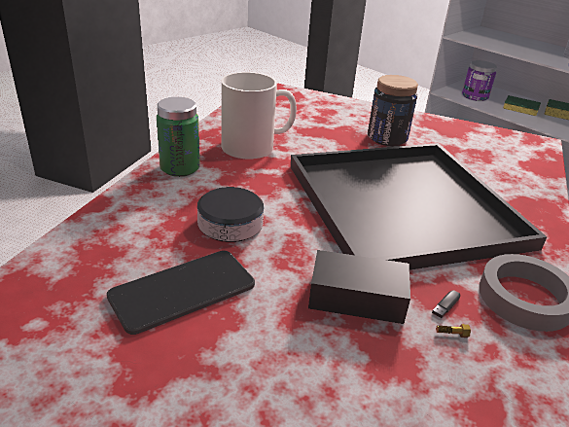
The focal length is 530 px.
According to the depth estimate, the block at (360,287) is 0.551 m from the camera.
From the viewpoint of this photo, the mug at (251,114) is 0.807 m away.
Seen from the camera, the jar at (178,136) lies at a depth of 0.746 m.
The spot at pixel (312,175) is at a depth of 0.811 m.
